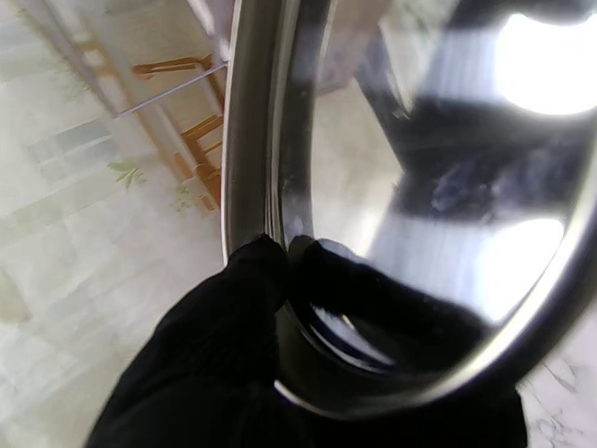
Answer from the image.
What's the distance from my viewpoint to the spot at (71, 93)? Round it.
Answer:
0.67 metres.
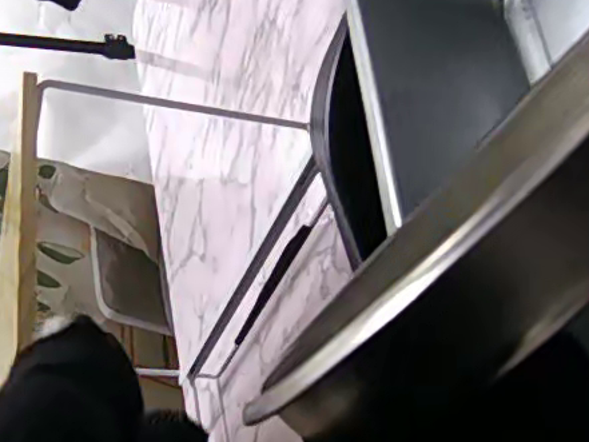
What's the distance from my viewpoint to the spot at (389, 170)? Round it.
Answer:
0.24 metres.
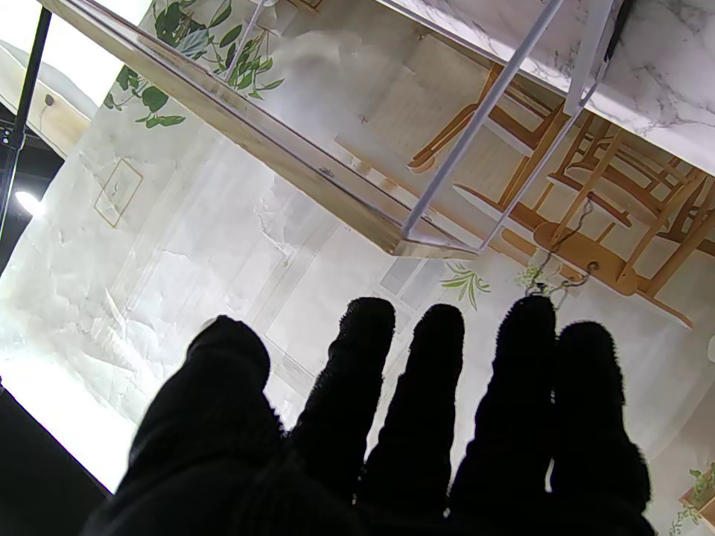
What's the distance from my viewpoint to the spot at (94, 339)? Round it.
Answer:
0.89 metres.
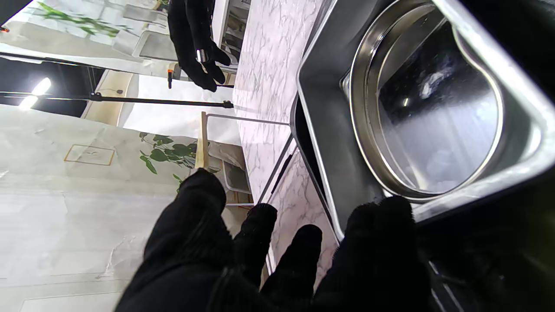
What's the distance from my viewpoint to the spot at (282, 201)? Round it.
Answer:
0.51 metres.
